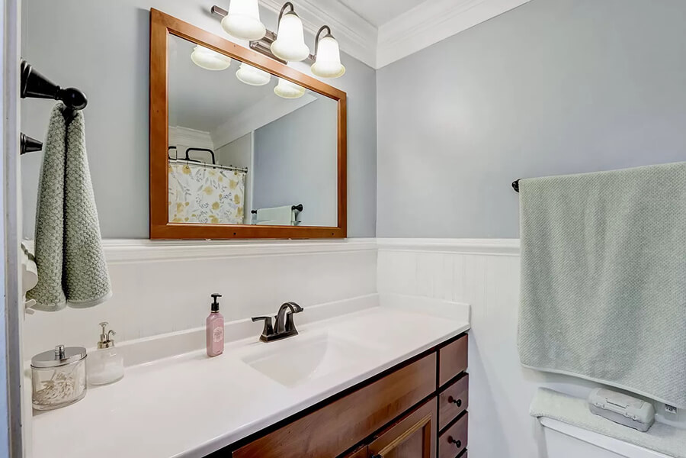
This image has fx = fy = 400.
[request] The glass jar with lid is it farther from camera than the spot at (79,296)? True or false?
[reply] True
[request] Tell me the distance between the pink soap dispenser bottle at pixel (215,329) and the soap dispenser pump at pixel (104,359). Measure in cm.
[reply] 25.4 cm
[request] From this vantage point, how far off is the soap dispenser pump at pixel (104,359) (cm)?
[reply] 88.5 cm
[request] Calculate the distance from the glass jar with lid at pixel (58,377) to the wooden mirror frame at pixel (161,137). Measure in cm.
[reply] 59.0 cm
